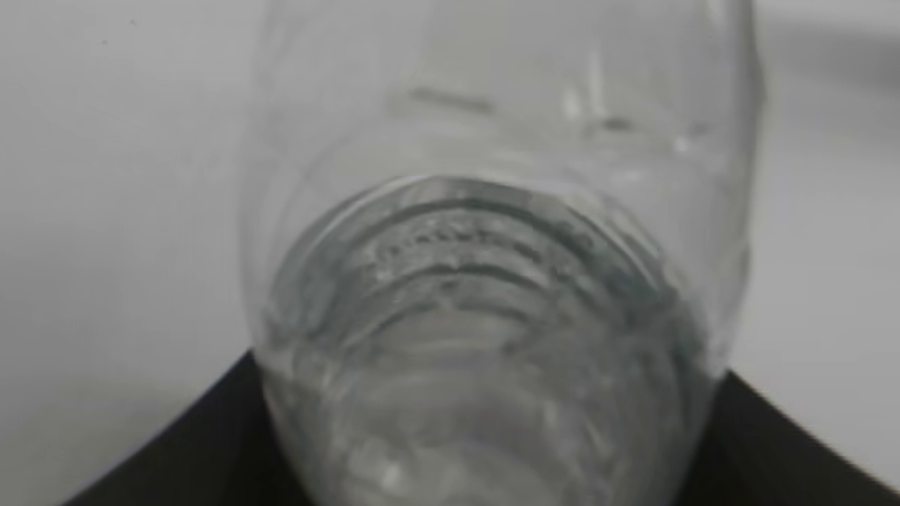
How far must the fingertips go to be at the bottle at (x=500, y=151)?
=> 15.1 centimetres
